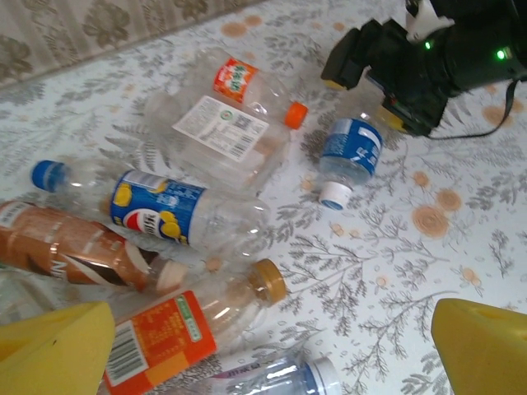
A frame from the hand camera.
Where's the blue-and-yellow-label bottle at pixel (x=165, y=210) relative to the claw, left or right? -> left
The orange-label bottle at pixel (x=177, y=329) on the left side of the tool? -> yes
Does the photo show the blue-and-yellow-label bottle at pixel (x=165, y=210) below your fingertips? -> no
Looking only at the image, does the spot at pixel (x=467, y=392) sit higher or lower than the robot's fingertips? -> lower
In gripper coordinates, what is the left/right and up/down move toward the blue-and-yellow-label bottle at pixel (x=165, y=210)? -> left by 9cm and down by 6cm
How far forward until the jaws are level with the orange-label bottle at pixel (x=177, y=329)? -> 10cm
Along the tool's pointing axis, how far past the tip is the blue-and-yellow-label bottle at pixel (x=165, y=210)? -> 18cm
